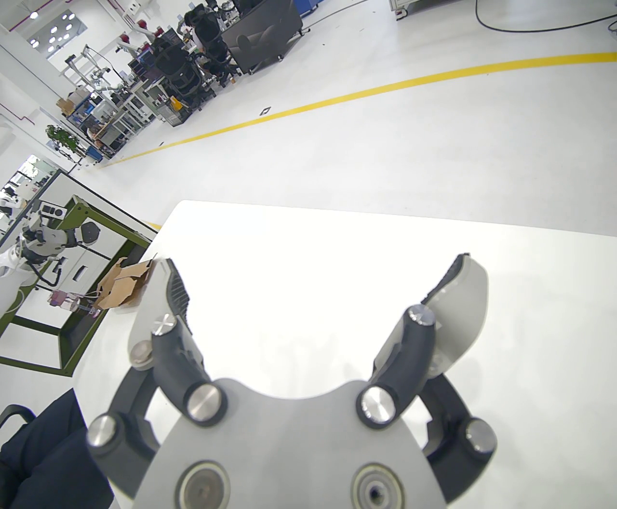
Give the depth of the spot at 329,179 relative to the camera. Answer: 141.2 cm
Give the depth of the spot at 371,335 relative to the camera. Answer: 27.6 cm
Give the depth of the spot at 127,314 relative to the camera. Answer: 55.4 cm
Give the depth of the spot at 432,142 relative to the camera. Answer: 117.6 cm
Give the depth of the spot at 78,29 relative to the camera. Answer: 437.0 cm
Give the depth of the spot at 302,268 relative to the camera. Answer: 37.8 cm
